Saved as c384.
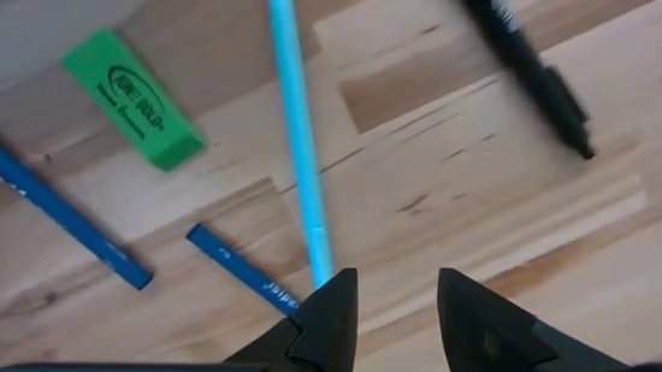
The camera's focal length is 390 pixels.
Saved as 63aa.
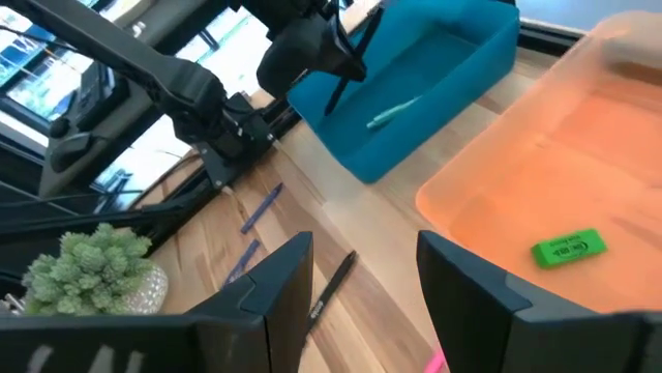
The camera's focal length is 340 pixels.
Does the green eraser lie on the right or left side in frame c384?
left

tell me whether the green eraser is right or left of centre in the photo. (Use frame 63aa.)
right

